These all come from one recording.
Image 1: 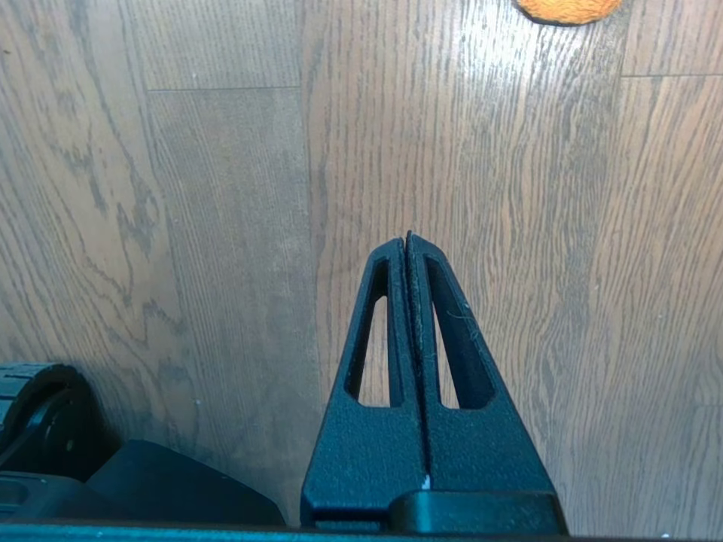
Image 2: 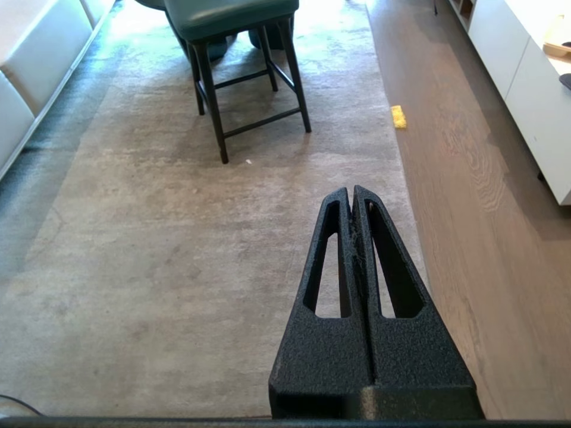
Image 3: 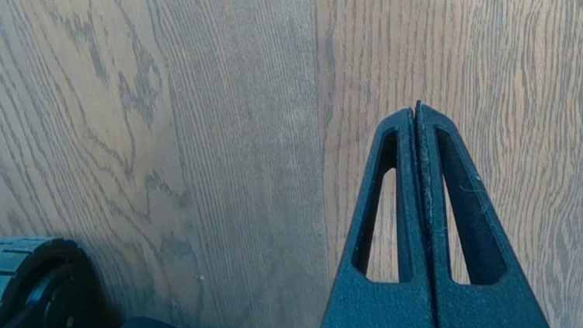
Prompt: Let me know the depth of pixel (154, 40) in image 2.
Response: Maybe 240.9 centimeters.

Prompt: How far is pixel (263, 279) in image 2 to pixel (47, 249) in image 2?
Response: Close to 83.5 centimeters.

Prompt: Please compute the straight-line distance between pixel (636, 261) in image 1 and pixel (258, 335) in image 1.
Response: approx 36.2 centimeters

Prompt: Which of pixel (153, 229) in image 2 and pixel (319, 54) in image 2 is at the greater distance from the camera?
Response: I'd go with pixel (319, 54) in image 2.

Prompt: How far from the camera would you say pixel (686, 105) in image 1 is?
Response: 38.5 centimeters, roughly.

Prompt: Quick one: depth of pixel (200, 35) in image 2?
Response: 125.0 centimeters from the camera.

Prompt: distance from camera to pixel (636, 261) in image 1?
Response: 43.6 centimeters, roughly.

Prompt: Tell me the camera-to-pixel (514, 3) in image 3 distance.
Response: Looks like 37.2 centimeters.

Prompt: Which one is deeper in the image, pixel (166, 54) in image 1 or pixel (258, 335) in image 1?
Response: Pixel (258, 335) in image 1, I'd say.

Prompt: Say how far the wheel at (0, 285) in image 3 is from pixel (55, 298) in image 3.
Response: The distance is about 4.7 centimeters.

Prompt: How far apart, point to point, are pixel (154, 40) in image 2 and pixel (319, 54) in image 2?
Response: They're about 102.9 centimeters apart.

